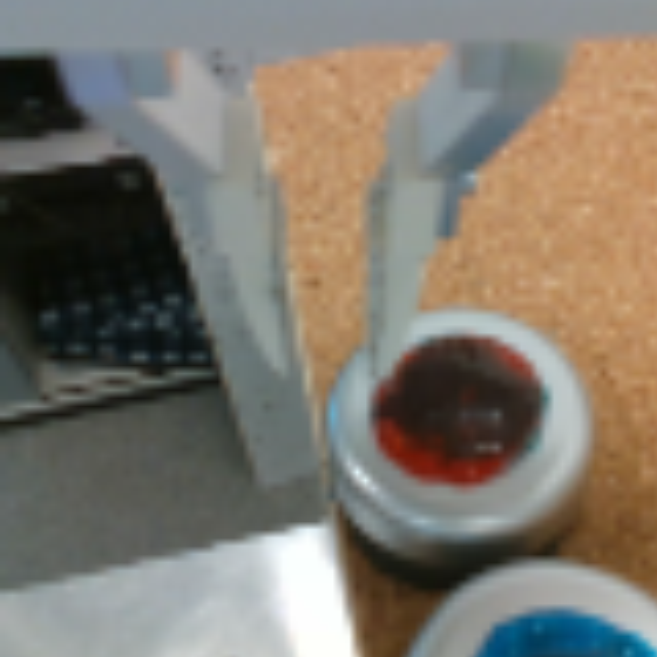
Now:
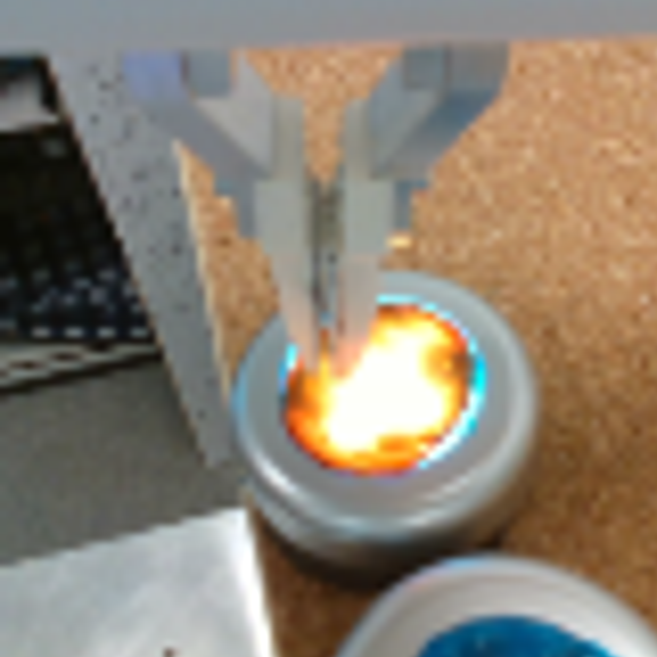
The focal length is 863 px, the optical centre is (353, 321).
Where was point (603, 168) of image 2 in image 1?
[655, 223]
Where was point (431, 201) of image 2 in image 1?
[496, 249]
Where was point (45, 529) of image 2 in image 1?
[104, 545]
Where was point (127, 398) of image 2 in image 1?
[186, 421]
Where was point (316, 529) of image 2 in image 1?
[397, 530]
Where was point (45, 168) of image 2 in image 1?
[118, 198]
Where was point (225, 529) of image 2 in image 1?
[285, 548]
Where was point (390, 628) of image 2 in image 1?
[460, 612]
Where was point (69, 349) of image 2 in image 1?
[133, 371]
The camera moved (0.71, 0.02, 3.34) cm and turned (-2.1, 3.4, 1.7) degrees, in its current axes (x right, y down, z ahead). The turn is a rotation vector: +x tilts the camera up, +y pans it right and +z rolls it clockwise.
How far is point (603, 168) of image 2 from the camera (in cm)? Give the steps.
In image 1: (655, 223)
Lens distortion: small
Corrected for the turn = (655, 223) rotated by (2.1, -3.4, -1.7) degrees = (597, 185)
Parallax in y = 185 - 168 = 17 px
Pixels from centre = 185 - 321 = -136 px
Depth = (focal length × move down - pixels from centre × move ahead) / parallax = (863 × 0.02 - (-136) × 3.34) / 17 = (17.26 - (-454.24)) / 17 = 471.5 / 17 = 27.7 cm
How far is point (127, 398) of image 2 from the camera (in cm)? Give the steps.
In image 1: (186, 421)
Lens distortion: small
Corrected for the turn = (186, 421) rotated by (2.1, -3.4, -1.7) degrees = (136, 396)
Parallax in x = 136 - 127 = 9 px, too small to triangulate
Depth ≈ 163.0 cm
